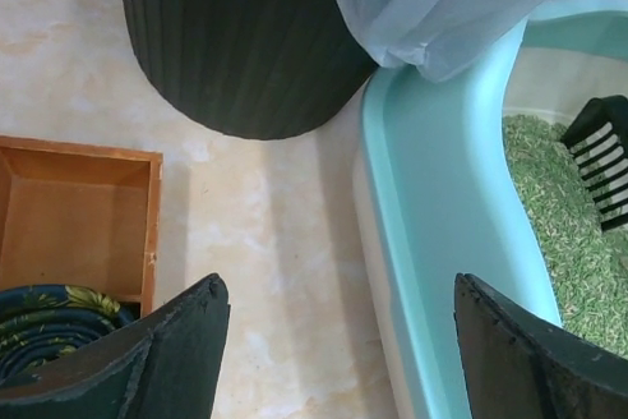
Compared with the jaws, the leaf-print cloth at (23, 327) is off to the left.
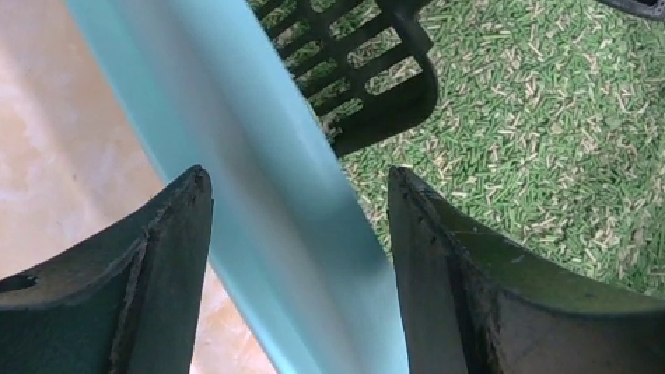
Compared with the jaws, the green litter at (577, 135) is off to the right.
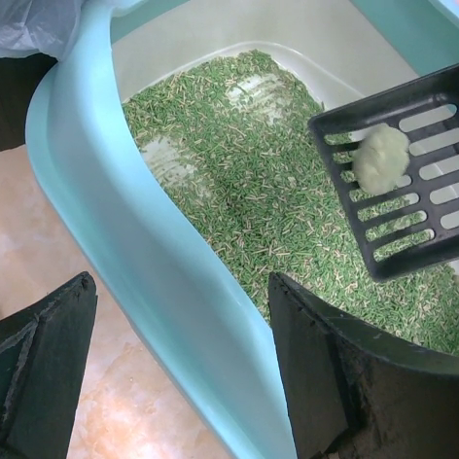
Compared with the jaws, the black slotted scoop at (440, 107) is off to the right.
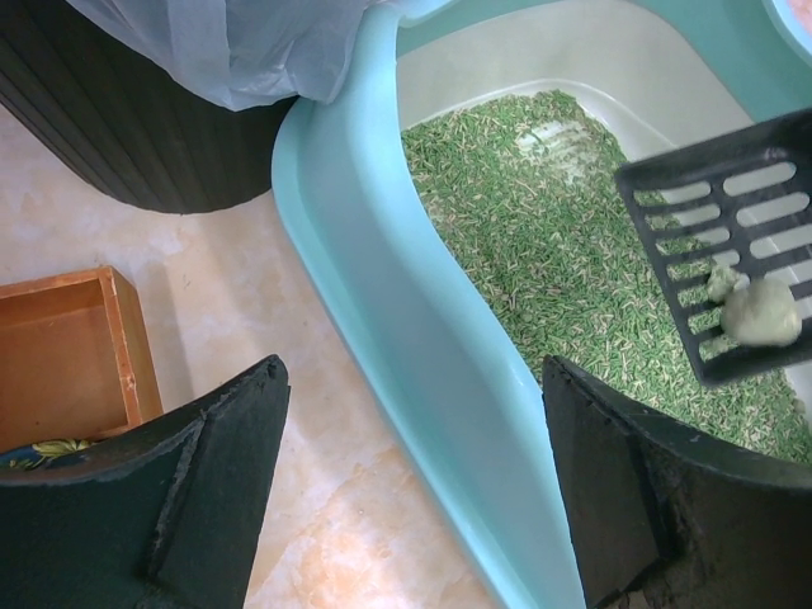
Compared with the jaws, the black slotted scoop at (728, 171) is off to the right.
